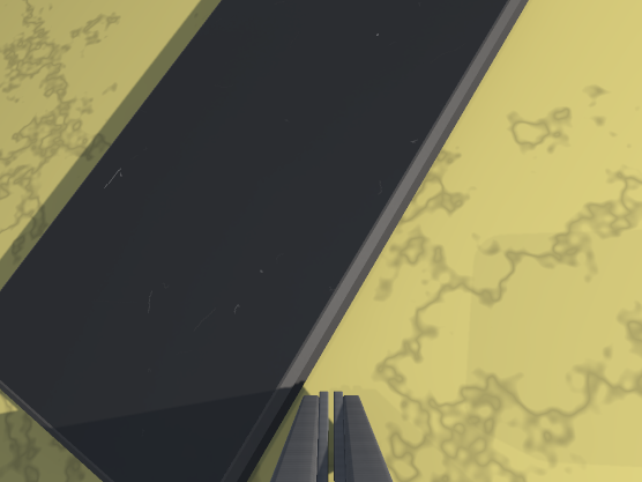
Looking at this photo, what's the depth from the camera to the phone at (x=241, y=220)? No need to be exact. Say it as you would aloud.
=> ten centimetres
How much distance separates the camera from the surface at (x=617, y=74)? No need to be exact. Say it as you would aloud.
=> ten centimetres
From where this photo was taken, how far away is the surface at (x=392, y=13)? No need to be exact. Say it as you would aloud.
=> eleven centimetres
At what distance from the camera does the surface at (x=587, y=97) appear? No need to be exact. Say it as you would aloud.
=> ten centimetres
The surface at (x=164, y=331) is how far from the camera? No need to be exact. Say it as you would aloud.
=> ten centimetres
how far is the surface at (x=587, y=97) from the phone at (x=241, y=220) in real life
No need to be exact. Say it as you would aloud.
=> eight centimetres
